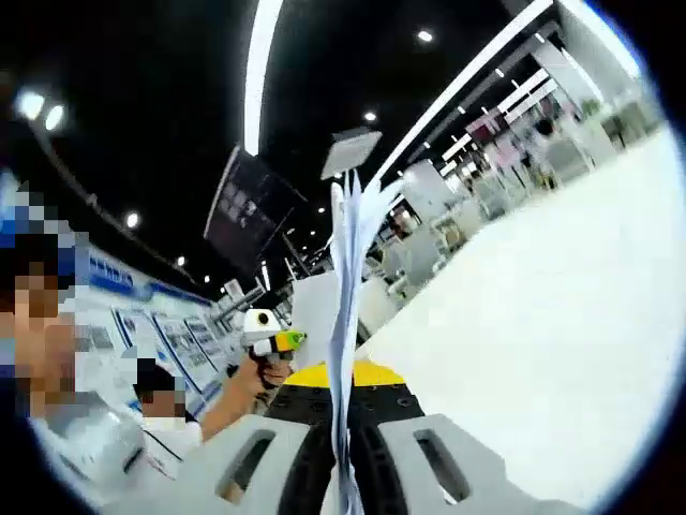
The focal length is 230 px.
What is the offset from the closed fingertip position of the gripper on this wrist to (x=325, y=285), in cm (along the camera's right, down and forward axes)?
(-3.5, -2.2, 16.3)

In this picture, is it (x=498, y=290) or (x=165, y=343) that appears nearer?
(x=498, y=290)

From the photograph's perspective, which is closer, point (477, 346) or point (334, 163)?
point (477, 346)

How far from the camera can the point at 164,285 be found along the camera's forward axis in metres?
2.828

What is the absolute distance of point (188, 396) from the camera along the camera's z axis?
160.8 centimetres

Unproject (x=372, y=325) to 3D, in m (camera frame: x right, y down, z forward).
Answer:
(0.289, 0.656, 2.192)

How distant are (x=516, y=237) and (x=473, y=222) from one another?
3.128m

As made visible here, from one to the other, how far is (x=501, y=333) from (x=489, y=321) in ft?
0.181

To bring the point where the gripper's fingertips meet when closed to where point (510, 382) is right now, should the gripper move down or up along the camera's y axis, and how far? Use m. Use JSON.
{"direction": "down", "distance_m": 0.089}

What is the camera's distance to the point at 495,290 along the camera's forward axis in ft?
1.339

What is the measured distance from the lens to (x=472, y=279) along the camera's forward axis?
1.832 ft

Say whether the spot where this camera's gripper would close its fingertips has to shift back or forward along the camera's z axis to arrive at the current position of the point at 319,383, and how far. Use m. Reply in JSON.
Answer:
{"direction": "back", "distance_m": 0.041}

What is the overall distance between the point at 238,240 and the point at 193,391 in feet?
6.935

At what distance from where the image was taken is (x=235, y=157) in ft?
2.375

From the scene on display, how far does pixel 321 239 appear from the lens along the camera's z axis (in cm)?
601.4

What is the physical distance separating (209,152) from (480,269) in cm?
275.7

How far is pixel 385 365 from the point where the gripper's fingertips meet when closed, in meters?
0.395

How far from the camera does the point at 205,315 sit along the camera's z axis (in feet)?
13.415

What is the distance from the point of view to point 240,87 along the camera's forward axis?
1530 millimetres

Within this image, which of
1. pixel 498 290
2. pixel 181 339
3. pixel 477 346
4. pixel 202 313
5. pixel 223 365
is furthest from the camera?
pixel 202 313

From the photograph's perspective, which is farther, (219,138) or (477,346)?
(219,138)

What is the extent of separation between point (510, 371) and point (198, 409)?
2.657 m

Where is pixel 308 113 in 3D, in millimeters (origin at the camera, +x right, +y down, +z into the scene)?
(-465, -1923, 2470)

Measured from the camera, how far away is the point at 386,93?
276.9cm

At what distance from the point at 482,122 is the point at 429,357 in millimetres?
2980

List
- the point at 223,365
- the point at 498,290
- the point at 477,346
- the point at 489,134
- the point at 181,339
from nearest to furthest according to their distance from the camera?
1. the point at 477,346
2. the point at 498,290
3. the point at 489,134
4. the point at 181,339
5. the point at 223,365

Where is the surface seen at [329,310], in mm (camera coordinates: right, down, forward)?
(-17, 62, 272)
